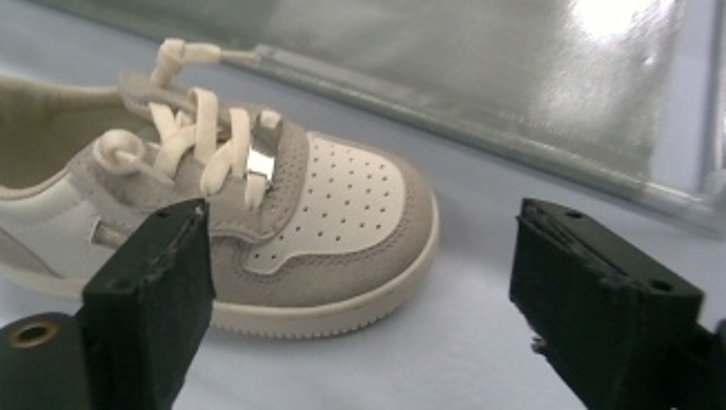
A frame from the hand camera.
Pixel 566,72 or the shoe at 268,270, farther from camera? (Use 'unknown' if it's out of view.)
Pixel 566,72
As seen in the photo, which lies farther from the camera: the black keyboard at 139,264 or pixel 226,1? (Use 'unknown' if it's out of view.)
unknown
